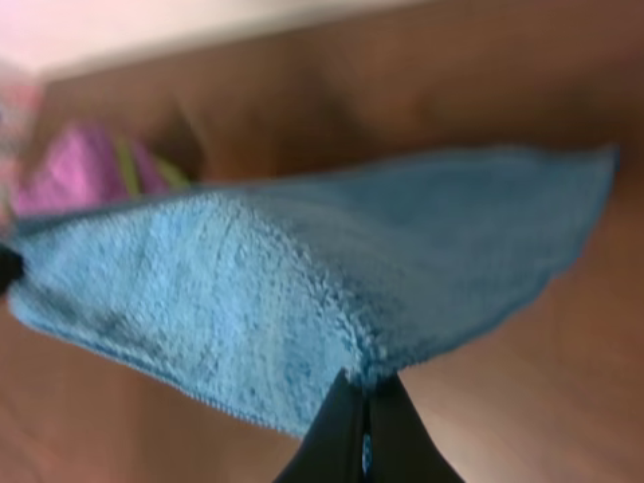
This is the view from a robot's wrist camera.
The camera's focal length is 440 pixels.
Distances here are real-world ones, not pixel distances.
distance pixel (640, 23) and pixel (58, 117)
82.8 cm
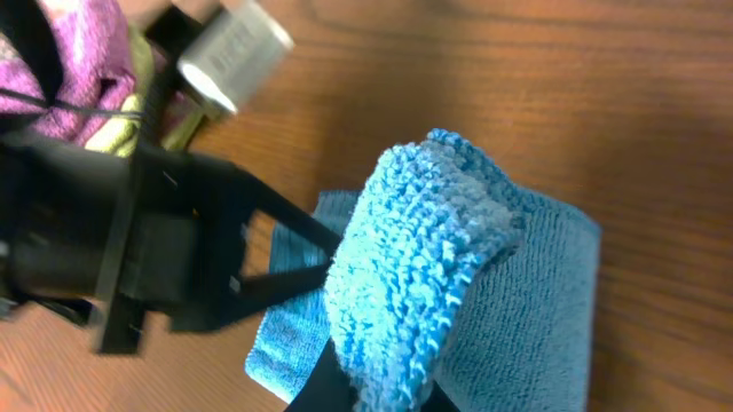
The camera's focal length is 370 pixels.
distance pixel (300, 96) and pixel (607, 251)
22.6 cm
